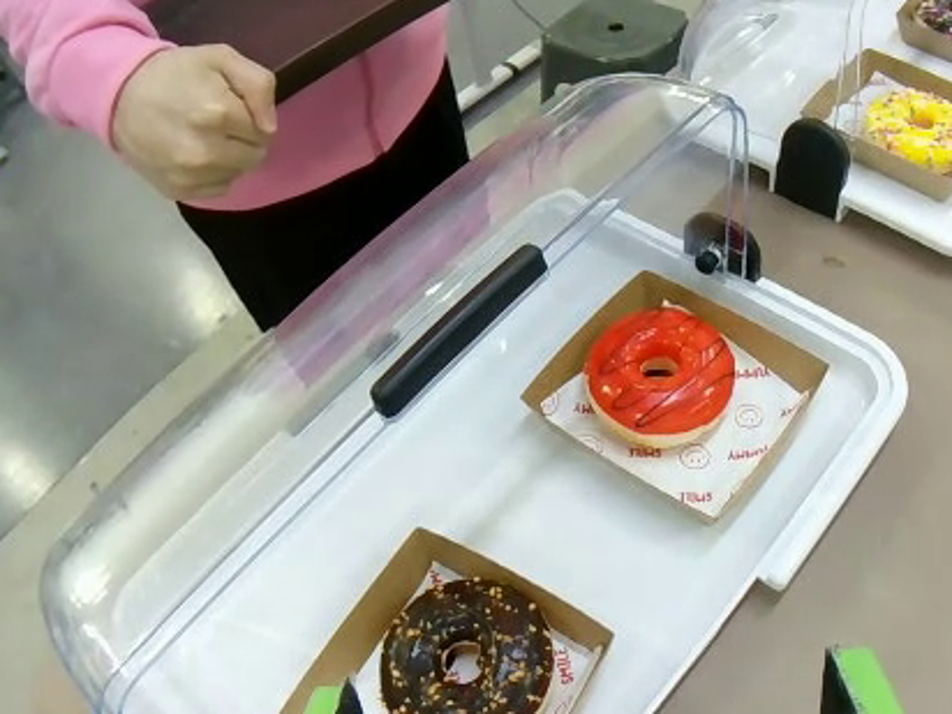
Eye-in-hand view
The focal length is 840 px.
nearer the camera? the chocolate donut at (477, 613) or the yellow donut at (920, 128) the chocolate donut
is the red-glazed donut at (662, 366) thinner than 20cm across yes
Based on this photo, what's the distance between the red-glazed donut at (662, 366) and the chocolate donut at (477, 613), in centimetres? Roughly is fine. 19cm
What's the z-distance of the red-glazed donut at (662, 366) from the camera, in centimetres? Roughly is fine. 51cm
